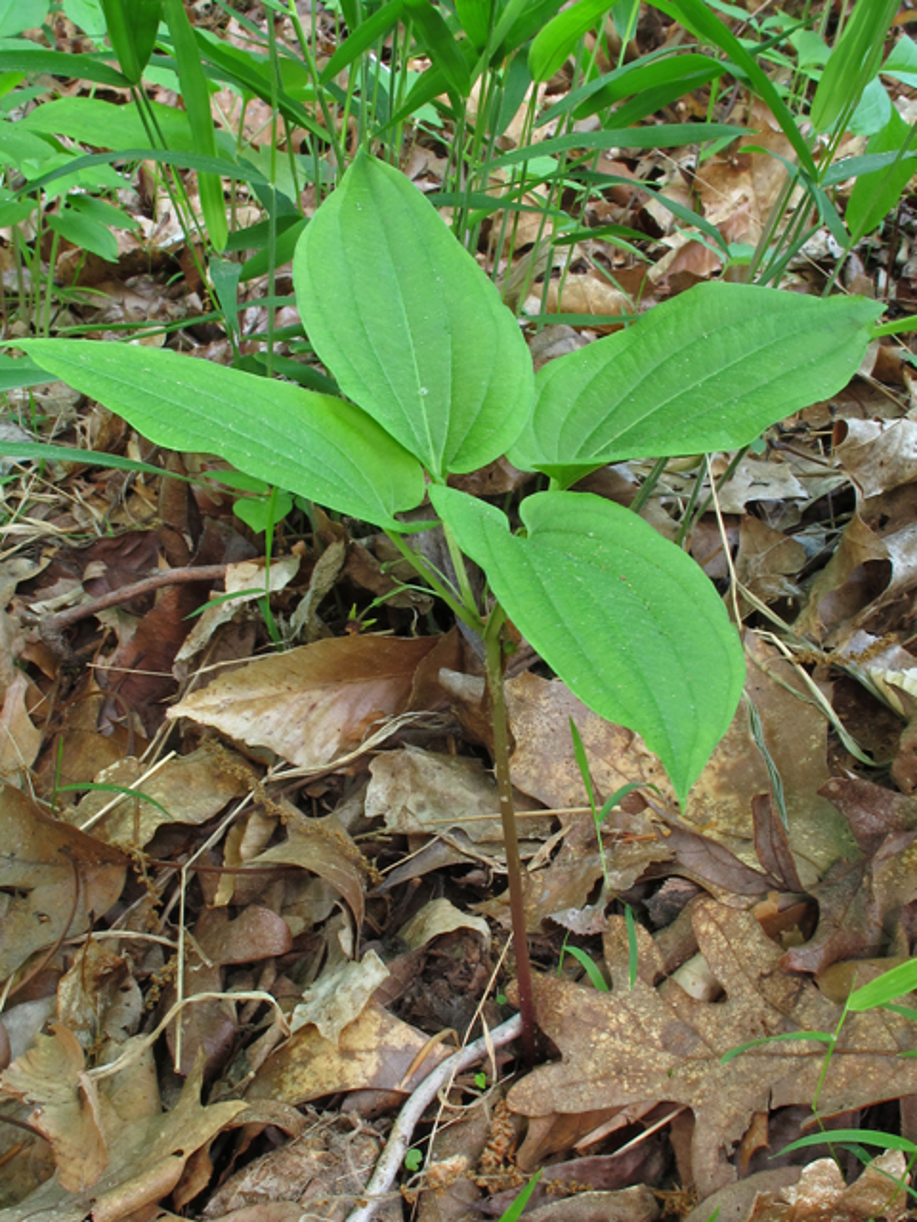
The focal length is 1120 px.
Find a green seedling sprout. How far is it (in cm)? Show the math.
Pixel: (491, 409)
Edge pixels: (18, 340), (736, 638)
Span in the image = sqrt((736 - 18)^2 + (638 - 340)^2) = 777 px
Physical span: about 13.6 cm
Distance = focal length * physical span / span in the image = 1120 * 13.6 / 777 = 19.6 cm
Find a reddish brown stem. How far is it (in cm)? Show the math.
Pixel: (511, 833)
Edge pixels: (491, 615), (530, 1066)
Span in the image = sqrt((530 - 491)^2 + (1066 - 615)^2) = 453 px
Physical span: about 8.4 cm
Distance = focal length * physical span / span in the image = 1120 * 8.4 / 453 = 20.8 cm
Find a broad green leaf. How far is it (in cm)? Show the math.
Pixel: (243, 424)
Edge pixels: (18, 340), (423, 493)
Span in the image = sqrt((423 - 18)^2 + (493 - 340)^2) = 433 px
Physical span: about 7.5 cm
Distance = focal length * physical span / span in the image = 1120 * 7.5 / 433 = 19.4 cm
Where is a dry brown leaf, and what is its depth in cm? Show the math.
Pixel: (312, 695)
Edge pixels: (170, 716), (434, 646)
Span in the image = sqrt((434 - 170)^2 + (716 - 646)^2) = 273 px
Physical span: about 7.4 cm
Distance = focal length * physical span / span in the image = 1120 * 7.4 / 273 = 30.4 cm
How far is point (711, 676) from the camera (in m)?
0.16
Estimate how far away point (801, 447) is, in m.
0.39
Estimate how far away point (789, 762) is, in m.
0.28
